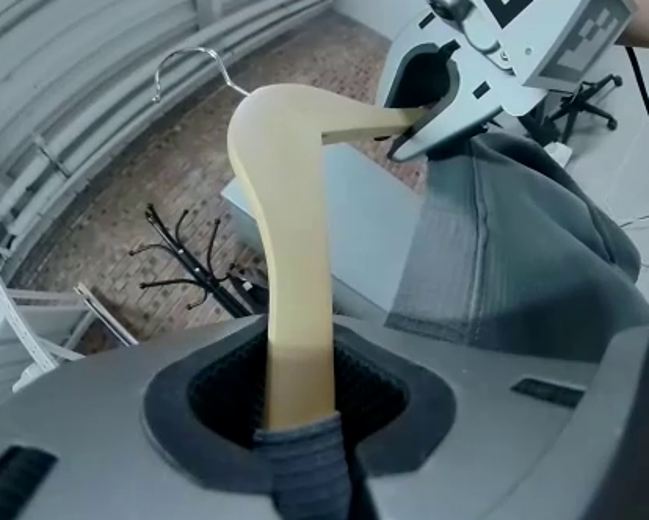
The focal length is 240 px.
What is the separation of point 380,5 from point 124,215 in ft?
11.427

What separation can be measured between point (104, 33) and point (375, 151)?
2071mm

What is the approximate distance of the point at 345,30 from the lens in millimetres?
1982

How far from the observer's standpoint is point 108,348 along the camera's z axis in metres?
1.019

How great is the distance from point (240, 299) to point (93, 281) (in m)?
0.975

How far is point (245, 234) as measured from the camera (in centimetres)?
106.5

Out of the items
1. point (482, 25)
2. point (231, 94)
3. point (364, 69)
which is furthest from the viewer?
point (364, 69)

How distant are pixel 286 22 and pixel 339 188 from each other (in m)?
2.241

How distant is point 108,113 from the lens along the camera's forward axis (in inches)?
33.39

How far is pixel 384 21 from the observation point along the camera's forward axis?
6.524 ft

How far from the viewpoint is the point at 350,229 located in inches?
33.30

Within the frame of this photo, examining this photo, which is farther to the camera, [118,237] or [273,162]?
[118,237]

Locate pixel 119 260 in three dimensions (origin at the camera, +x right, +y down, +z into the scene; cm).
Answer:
(-116.3, 6.7, 108.8)

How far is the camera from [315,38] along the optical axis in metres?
1.809

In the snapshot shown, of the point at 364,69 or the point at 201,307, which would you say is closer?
the point at 201,307

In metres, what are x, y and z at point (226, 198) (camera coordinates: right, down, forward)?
(-0.334, -0.204, 0.741)

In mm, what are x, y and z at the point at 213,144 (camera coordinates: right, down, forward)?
(-746, -763, 1352)

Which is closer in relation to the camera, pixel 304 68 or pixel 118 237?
pixel 118 237

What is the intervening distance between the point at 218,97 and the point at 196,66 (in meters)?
0.298

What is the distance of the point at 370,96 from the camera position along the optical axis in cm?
184.8

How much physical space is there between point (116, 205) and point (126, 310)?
2.127 ft

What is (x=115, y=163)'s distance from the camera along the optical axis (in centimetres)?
111.3

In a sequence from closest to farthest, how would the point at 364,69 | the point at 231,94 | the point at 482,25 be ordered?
1. the point at 482,25
2. the point at 231,94
3. the point at 364,69
